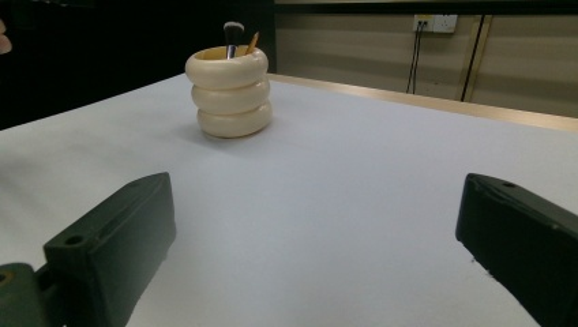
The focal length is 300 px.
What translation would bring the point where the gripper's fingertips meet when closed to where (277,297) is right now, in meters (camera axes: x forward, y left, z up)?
(0.077, 0.016, -0.080)

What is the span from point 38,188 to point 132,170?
0.095 meters

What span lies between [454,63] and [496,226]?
150.0cm

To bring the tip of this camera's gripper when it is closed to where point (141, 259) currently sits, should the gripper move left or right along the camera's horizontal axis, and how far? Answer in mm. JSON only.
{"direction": "left", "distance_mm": 44}

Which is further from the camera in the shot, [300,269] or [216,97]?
[216,97]

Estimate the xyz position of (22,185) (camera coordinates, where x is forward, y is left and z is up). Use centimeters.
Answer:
(32.0, 29.0, -2.5)

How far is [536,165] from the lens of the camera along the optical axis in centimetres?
28.7

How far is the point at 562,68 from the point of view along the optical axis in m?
1.143

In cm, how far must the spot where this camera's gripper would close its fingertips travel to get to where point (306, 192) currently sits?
16.7

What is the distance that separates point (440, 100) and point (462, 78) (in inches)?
40.71

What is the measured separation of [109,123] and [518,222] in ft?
1.681

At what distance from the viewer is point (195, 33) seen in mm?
1040

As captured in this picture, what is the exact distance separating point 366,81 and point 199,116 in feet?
4.369

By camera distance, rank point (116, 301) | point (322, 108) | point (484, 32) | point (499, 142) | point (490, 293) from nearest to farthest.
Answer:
point (116, 301)
point (490, 293)
point (499, 142)
point (322, 108)
point (484, 32)

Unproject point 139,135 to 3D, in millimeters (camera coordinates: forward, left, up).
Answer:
(408, 206, 38)

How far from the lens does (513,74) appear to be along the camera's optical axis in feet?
4.047

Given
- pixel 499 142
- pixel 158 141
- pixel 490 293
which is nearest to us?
pixel 490 293

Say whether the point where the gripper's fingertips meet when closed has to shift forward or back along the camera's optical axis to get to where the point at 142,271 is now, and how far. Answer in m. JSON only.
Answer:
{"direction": "back", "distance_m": 0.040}

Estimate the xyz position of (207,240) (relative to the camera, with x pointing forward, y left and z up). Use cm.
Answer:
(23.6, 6.4, -6.2)

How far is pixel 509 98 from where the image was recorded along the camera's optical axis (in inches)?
50.54

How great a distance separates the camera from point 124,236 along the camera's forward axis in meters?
0.065

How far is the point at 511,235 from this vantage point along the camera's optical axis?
6.9 centimetres

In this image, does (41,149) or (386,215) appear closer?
(386,215)

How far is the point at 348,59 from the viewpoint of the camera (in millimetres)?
1541

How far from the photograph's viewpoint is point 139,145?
38.4 centimetres

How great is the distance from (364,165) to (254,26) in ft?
3.882

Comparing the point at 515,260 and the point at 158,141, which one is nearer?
the point at 515,260
